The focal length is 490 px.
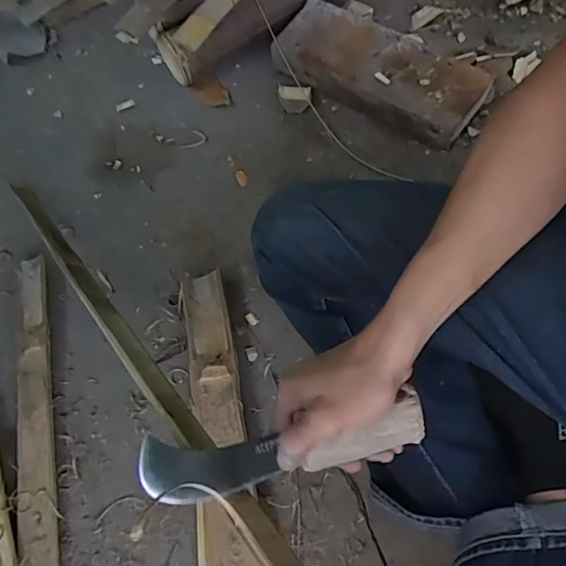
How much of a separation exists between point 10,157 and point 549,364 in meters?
0.805

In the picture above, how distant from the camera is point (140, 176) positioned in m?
0.767

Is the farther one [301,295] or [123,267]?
[123,267]

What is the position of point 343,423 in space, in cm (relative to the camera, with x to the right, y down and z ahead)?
(4.3, 10.0, 35.0)

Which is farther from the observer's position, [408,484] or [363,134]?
[363,134]

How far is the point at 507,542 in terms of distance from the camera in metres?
0.417

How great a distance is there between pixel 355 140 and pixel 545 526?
0.553 meters

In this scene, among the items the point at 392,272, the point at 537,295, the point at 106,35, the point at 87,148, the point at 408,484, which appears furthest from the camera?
the point at 106,35

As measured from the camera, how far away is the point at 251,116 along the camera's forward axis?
0.796 metres

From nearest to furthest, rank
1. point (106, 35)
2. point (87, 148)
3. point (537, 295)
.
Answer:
point (537, 295) → point (87, 148) → point (106, 35)

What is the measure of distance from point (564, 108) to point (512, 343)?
18.2 cm

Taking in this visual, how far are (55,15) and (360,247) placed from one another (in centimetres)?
84.7

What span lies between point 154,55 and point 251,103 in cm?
21.0

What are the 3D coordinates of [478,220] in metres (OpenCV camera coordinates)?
(0.144, -0.046, 0.362)

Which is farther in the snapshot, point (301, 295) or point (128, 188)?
point (128, 188)

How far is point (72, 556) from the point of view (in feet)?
1.778

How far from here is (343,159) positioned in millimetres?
736

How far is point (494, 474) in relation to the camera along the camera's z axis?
469 millimetres

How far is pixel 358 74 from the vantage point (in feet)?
2.379

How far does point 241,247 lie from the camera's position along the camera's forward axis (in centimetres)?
68.5

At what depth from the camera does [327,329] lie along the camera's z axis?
1.587ft

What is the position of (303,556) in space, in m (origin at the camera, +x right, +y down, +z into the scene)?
(0.022, 0.290, 0.523)

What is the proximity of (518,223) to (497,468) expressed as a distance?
0.799 ft
